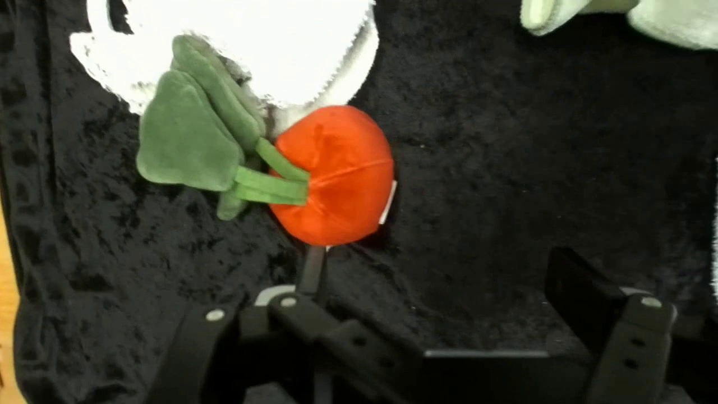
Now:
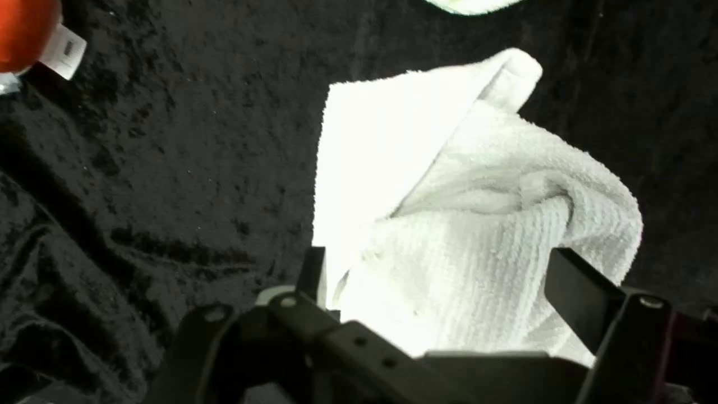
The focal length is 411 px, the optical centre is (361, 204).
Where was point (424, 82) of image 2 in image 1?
out of view
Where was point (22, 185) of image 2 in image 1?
hidden
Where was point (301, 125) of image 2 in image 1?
[671, 206]
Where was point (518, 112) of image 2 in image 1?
out of view
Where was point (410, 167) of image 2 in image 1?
out of view
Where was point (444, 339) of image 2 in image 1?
out of view
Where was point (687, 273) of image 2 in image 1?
out of view
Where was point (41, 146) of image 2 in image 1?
[358, 297]
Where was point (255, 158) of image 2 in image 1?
[617, 252]
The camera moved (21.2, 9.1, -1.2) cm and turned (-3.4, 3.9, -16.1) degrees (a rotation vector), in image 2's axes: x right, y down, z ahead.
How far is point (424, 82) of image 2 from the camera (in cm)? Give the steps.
In image 1: out of view, so can't triangulate
Estimated depth ≈ 24.0 cm
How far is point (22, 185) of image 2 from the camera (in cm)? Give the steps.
In image 1: hidden, so can't triangulate
Estimated depth ≈ 33.0 cm
